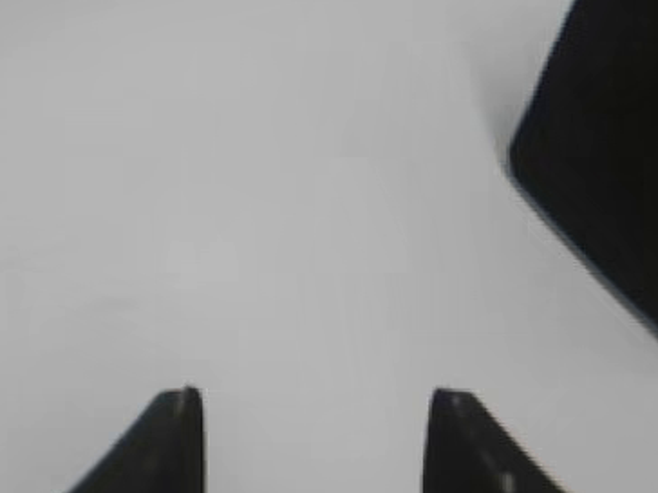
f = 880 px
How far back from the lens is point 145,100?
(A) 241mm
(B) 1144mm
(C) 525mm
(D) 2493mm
(C)
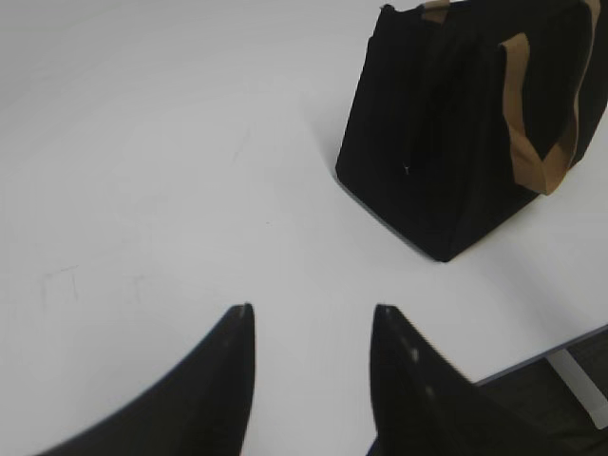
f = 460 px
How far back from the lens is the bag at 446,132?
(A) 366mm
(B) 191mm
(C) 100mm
(A)
